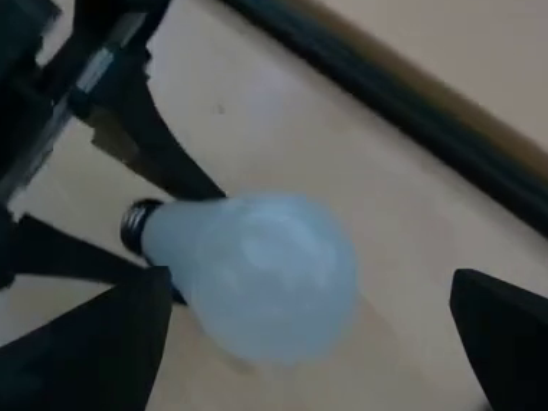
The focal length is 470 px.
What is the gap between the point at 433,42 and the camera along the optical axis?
413 mm

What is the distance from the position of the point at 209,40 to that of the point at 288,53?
6.8 cm

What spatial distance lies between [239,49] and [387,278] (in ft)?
0.75

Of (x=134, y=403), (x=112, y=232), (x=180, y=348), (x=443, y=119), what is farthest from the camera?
(x=443, y=119)

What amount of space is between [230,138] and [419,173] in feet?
0.45

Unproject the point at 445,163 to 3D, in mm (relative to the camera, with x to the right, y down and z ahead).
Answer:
(125, -31, 344)

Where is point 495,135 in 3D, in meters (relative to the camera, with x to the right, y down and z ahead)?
(0.164, -0.052, 0.350)

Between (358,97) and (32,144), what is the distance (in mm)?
273

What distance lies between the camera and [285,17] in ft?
1.36

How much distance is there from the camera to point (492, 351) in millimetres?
90

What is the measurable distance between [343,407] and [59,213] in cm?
20.4

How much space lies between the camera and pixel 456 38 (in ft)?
1.38

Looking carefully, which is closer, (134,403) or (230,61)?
(134,403)

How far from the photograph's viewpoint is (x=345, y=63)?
385 millimetres

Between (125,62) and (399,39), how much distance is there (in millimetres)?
307

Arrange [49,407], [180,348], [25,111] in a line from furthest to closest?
[180,348] > [25,111] > [49,407]

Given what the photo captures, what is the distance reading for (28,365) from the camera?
61 mm

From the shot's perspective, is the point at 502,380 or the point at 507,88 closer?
the point at 502,380

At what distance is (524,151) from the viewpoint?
341 mm

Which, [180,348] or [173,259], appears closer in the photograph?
[173,259]

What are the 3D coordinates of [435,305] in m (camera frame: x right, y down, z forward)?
(0.095, 0.059, 0.277)

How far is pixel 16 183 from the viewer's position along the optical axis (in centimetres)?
15.8

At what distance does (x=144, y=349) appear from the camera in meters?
0.09
